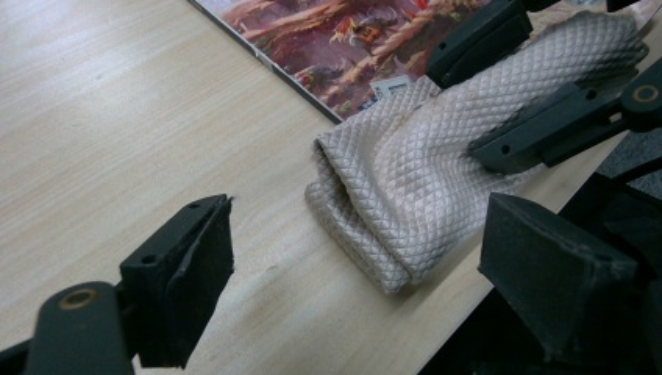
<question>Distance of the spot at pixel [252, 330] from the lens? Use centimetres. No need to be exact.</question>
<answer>It's 11 centimetres away.</answer>
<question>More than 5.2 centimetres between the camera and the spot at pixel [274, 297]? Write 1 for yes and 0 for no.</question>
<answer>1</answer>
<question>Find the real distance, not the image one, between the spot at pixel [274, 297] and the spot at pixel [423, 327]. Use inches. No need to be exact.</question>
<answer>They're about 2 inches apart.</answer>
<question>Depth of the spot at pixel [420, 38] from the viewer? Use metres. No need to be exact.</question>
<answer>Maybe 0.17 metres.</answer>
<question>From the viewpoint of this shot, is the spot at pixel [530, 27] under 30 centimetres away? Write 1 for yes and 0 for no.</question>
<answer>1</answer>
